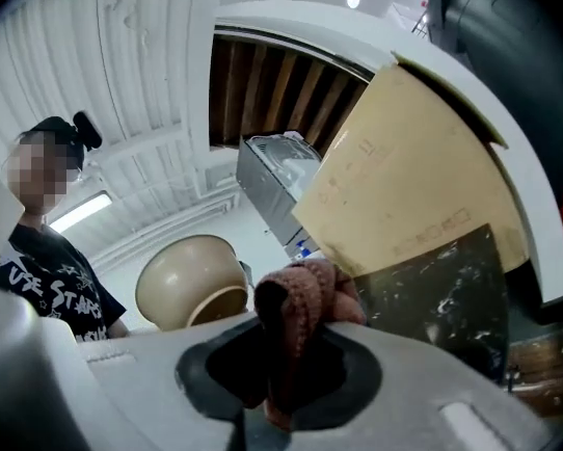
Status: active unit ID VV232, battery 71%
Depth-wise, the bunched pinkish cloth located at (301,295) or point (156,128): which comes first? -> the bunched pinkish cloth located at (301,295)
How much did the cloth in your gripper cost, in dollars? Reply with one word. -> Unknown
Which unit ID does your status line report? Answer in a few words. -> VV232
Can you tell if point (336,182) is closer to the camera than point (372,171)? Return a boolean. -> false
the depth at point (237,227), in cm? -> approximately 291.7 cm
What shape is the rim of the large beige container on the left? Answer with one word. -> Round
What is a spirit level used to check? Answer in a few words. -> Whether a surface is level
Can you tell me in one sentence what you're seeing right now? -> I see a pinkish cloth bunched up between dark gripper fingers, with a cardboard box, a beige rounded container and a person in a dark printed shirt under a white ribbed ceiling.
